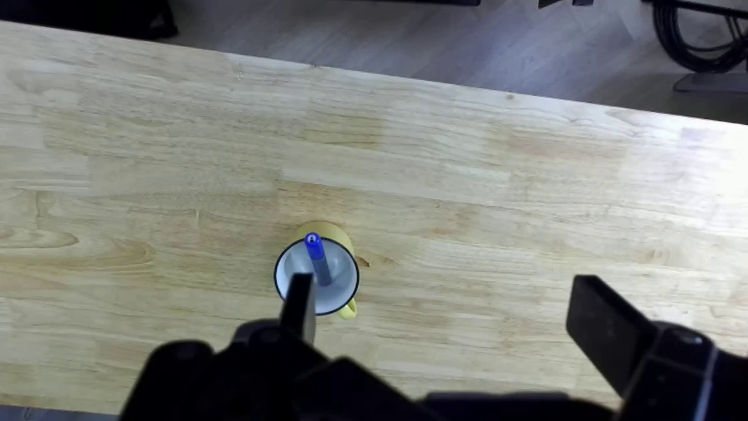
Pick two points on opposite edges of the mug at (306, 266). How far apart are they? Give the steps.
Real span ≈ 9.5 cm
Edges: (275, 264), (359, 272)
Span in the image = √((359 − 275)² + (272 − 264)²) = 84 px
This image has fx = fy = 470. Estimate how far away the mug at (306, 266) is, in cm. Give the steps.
Distance = focal length × real span / span in the image = 470 × 9.5 / 84 = 53.2 cm
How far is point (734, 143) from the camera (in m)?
0.584
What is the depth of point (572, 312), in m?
0.159
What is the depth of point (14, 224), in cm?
59.2
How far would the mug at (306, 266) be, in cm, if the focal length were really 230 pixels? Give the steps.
Distance = focal length × real span / span in the image = 230 × 9.5 / 84 = 26.0 cm
